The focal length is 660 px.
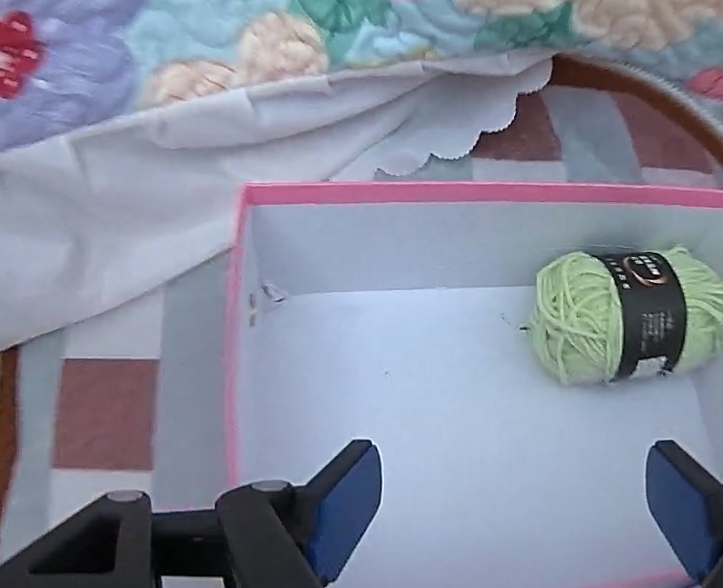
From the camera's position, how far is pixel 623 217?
0.35m

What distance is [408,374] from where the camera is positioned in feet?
1.29

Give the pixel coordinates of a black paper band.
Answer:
(630,316)

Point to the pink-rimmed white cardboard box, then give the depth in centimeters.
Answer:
(502, 189), 33.0 centimeters

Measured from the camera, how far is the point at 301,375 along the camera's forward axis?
38.9 cm

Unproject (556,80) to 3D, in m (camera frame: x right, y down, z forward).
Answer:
(0.123, -0.141, 0.407)

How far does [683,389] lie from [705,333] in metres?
0.06

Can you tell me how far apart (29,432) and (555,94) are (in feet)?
1.32

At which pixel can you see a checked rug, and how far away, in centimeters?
(106, 414), 37.2 centimeters

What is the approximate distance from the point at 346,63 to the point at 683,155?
8.49 inches

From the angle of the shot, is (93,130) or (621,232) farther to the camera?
(621,232)

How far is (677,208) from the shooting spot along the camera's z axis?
345 millimetres

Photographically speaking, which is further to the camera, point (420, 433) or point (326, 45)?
point (420, 433)

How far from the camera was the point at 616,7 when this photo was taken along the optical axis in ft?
0.93

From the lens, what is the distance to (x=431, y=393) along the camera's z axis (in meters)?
0.39

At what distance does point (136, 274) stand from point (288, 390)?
0.388 feet

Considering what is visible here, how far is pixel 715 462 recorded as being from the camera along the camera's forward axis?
36.1cm

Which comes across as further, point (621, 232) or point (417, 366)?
point (417, 366)

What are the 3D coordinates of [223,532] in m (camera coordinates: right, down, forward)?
(-0.021, 0.033, 0.090)

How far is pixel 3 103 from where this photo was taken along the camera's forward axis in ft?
0.94
